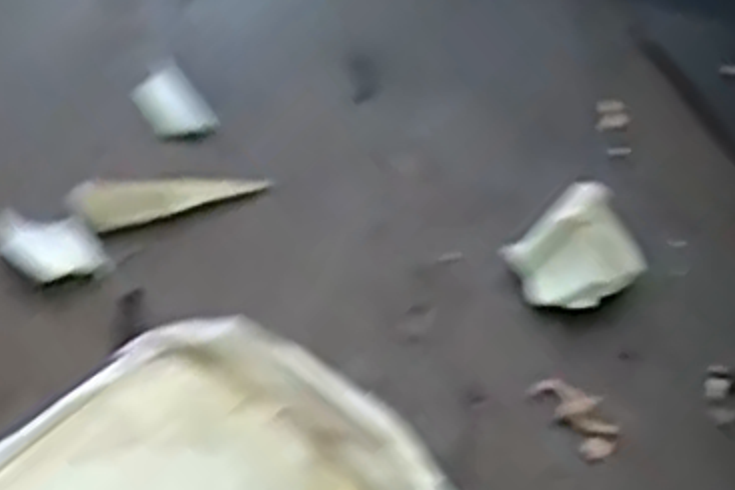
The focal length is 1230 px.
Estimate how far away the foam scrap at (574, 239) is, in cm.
63.5
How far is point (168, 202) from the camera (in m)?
0.64
